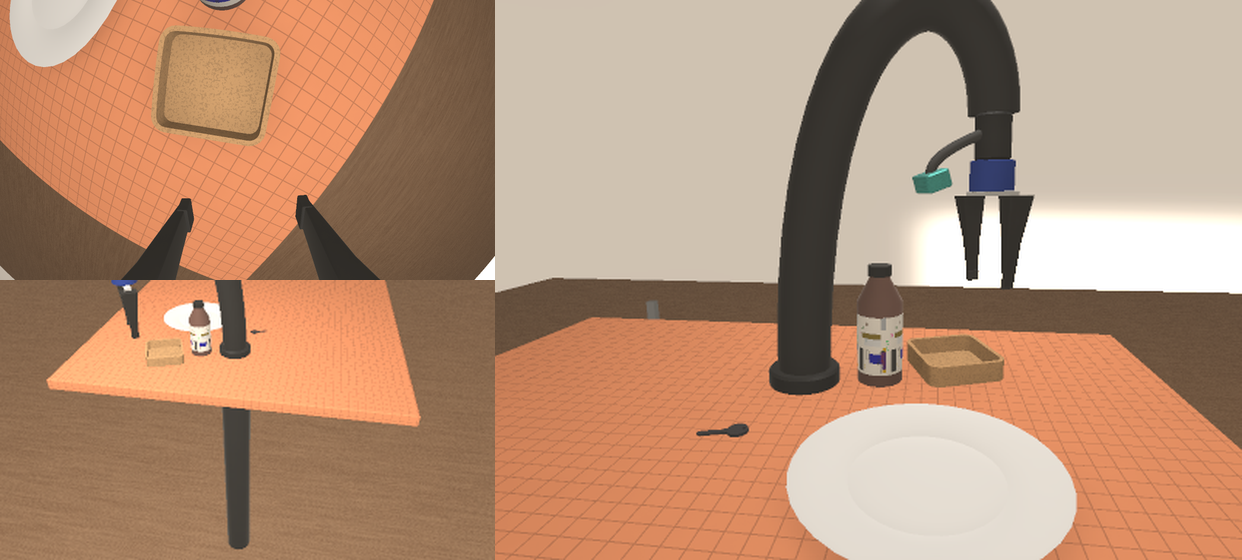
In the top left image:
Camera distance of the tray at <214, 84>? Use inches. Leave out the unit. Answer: 8.9
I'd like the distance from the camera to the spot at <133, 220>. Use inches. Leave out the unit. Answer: 11.1
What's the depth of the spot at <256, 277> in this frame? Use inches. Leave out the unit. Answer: 58.6
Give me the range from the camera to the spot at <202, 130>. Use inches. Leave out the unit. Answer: 8.9
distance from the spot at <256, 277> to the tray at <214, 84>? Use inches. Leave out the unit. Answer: 65.2
